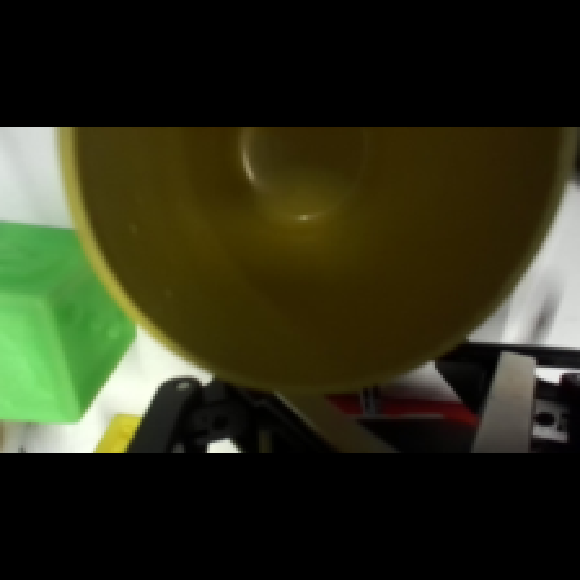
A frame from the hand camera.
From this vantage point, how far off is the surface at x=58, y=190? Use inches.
5.1 in
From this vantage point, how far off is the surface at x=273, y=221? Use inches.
4.8 in
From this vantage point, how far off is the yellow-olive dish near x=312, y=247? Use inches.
4.6 in
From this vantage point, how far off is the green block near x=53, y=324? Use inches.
4.0 in
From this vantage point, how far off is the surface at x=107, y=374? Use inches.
5.4 in
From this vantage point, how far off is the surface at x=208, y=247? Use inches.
3.6 in
